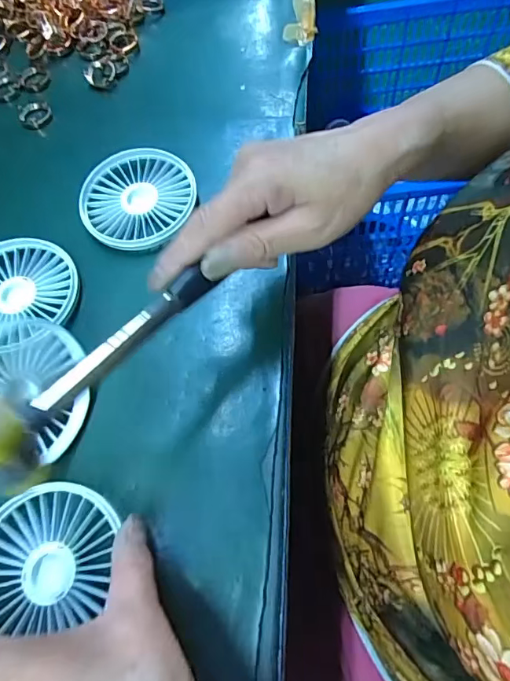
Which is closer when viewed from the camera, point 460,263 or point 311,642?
point 460,263

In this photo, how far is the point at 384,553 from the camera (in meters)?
0.308

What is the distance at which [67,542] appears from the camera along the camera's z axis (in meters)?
0.289

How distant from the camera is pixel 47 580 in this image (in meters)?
0.285

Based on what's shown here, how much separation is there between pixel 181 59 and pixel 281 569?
1.374 ft

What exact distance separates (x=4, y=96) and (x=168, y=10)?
180 mm

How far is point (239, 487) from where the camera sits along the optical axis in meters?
0.305

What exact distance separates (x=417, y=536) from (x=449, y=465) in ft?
0.131

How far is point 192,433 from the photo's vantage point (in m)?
0.321

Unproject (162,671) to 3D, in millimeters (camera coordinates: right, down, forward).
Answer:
(-38, 136, 224)

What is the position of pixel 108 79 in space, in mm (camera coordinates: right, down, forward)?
(-133, -239, 423)

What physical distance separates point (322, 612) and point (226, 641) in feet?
0.670

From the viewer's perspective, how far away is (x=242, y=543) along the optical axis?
0.295 m

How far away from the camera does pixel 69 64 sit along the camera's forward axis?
0.433 meters

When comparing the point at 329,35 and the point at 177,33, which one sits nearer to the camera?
the point at 177,33

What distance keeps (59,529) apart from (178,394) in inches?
3.91

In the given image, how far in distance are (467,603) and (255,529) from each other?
0.126 metres

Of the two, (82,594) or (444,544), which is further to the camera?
(82,594)

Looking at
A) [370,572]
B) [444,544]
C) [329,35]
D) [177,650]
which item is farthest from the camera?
[329,35]

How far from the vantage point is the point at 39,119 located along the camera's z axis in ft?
1.350

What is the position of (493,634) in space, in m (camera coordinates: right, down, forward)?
(0.089, 0.107, 0.193)

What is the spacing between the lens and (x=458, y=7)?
3.014 feet

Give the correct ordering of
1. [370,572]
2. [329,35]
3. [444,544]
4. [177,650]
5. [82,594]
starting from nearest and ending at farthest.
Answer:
[444,544] → [177,650] → [82,594] → [370,572] → [329,35]
